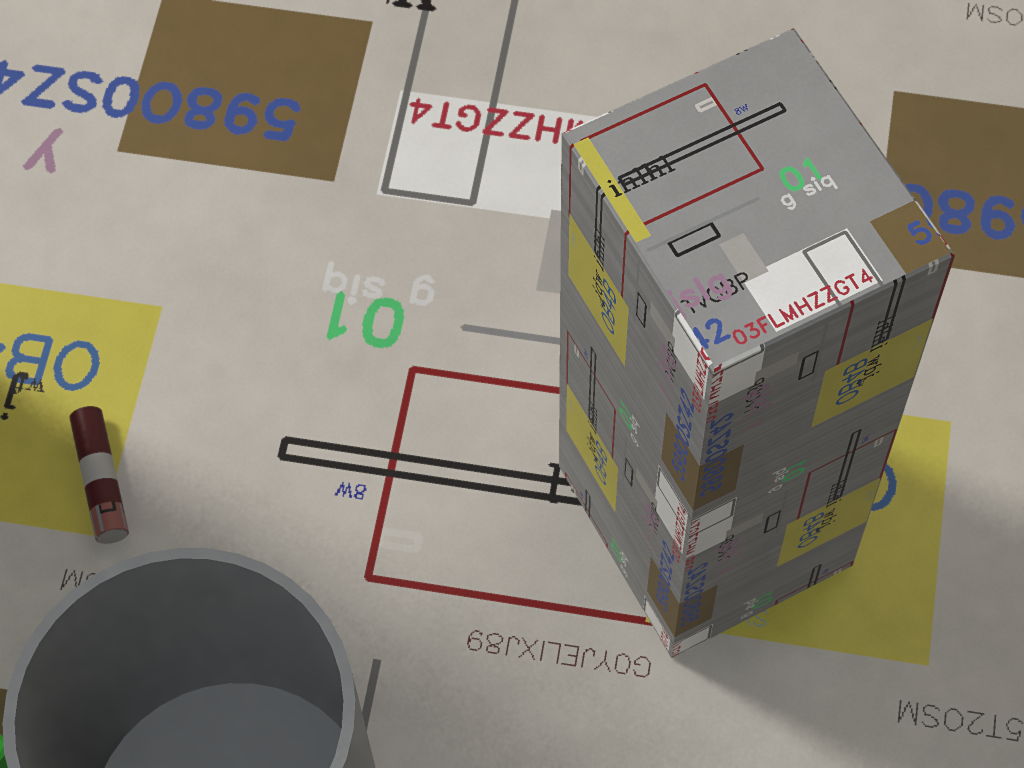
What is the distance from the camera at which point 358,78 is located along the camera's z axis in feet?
2.502

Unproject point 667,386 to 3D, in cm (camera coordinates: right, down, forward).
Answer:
(3.8, 0.1, 53.5)

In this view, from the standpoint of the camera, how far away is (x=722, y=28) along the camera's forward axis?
77.0 cm

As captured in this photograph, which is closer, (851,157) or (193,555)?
(851,157)

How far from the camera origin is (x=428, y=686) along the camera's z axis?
2.180ft

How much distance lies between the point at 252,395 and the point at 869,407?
0.226 metres

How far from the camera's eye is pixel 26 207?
2.433 ft

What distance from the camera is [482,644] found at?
2.199 feet

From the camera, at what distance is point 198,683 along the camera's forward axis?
2.155ft

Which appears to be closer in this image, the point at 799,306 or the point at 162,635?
the point at 799,306

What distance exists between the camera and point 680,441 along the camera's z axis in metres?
0.546

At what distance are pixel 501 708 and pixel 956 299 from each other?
203mm

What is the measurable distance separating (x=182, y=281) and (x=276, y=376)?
0.158 feet

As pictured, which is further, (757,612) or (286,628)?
(757,612)

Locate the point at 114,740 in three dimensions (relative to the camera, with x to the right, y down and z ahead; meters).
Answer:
(-0.117, 0.105, 0.649)

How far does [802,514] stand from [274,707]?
169 millimetres

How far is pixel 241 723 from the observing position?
2.153 ft

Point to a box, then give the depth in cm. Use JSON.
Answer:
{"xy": [736, 333], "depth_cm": 49.8}
